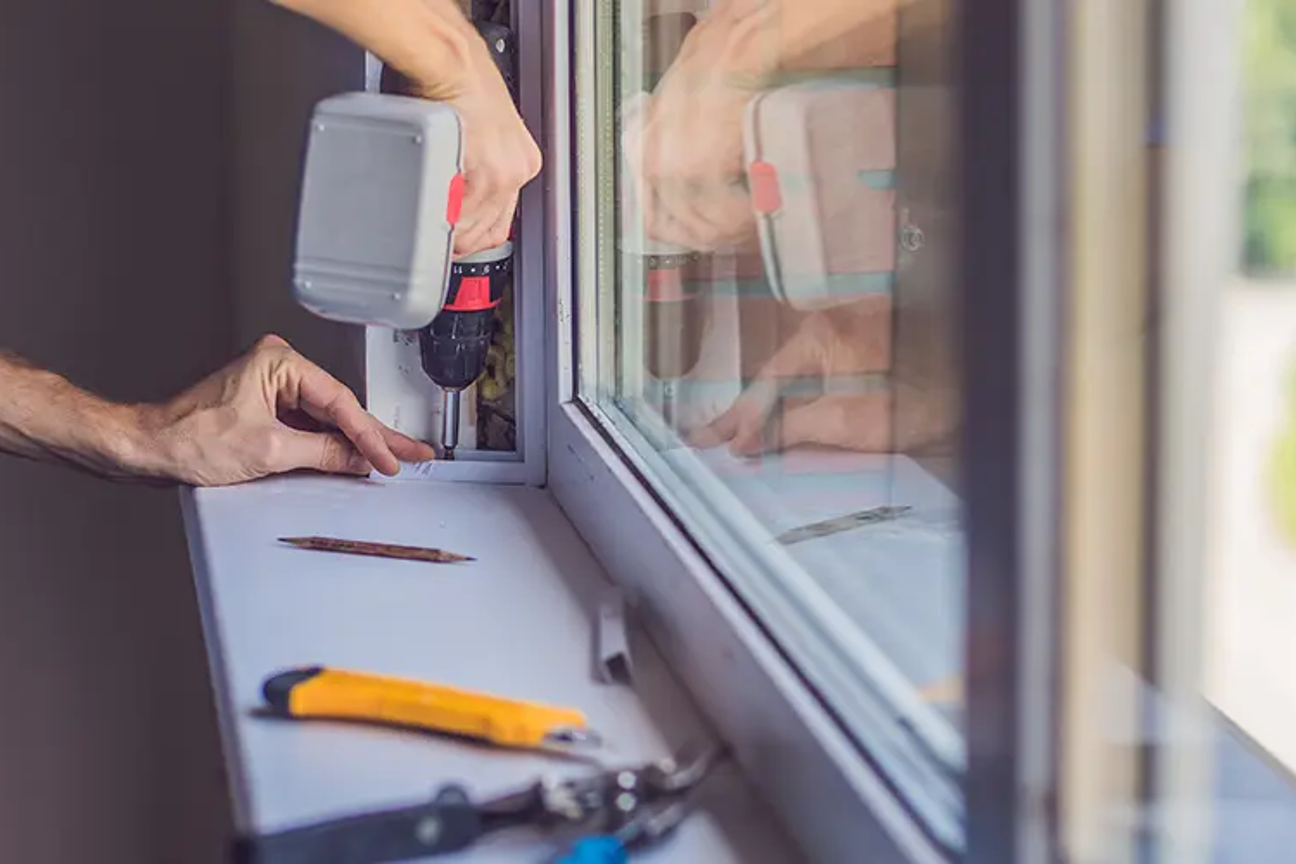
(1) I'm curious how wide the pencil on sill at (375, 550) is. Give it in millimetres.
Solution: 8 millimetres
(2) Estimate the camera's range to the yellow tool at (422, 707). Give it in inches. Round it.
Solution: 50 inches
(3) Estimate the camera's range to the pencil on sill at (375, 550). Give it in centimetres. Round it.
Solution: 157 centimetres
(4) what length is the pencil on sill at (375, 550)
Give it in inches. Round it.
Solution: 5 inches
